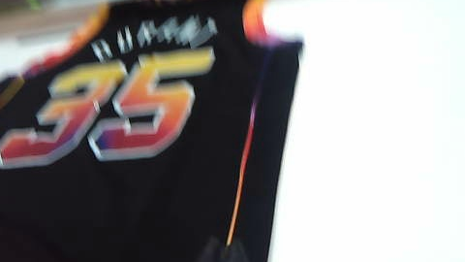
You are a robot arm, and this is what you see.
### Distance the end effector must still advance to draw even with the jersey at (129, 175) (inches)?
8.8

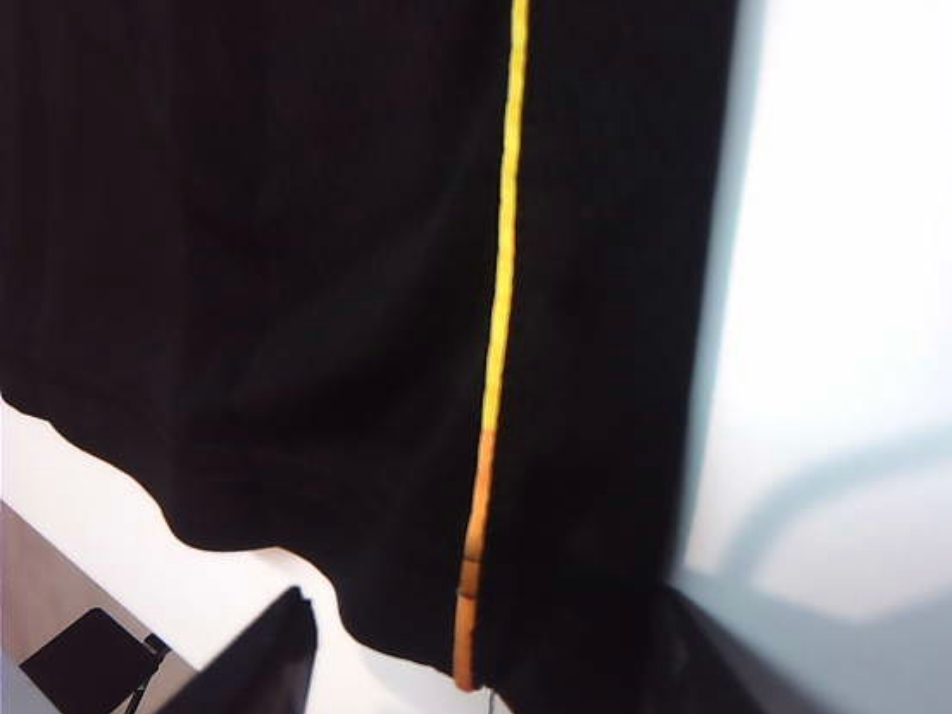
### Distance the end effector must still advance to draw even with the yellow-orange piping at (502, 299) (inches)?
1.2

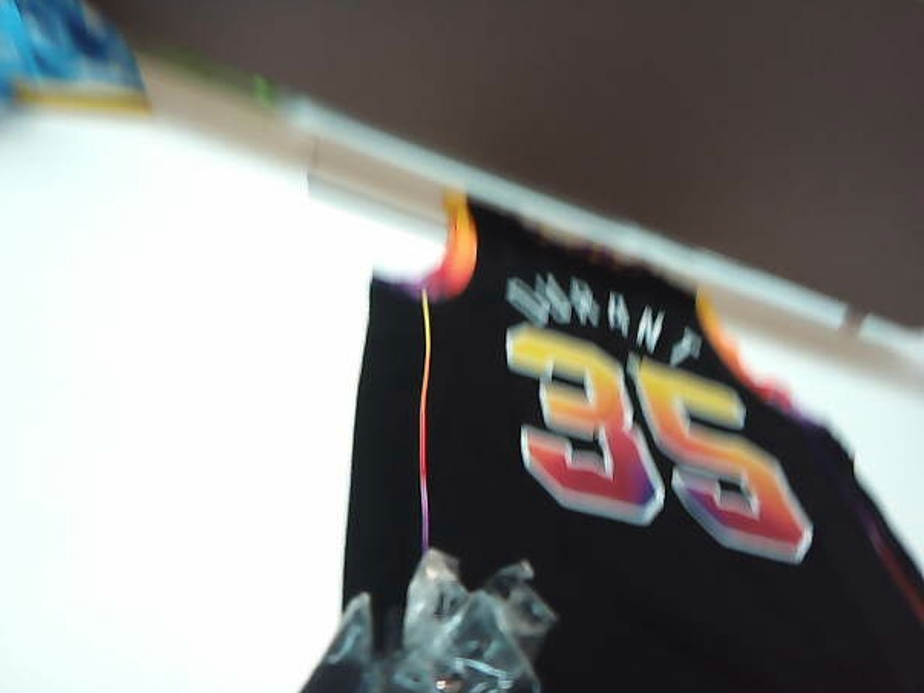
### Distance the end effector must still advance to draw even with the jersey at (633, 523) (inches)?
10.0

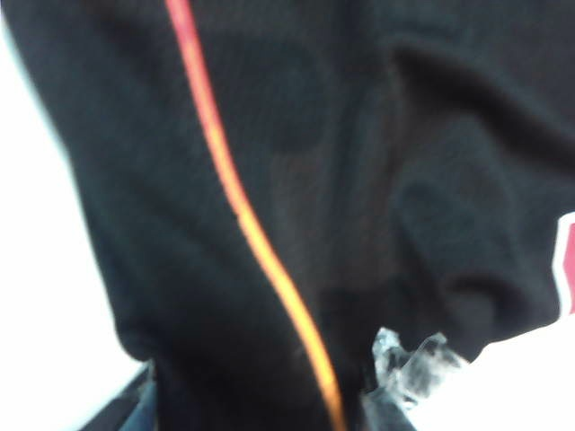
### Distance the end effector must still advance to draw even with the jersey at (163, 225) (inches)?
0.8

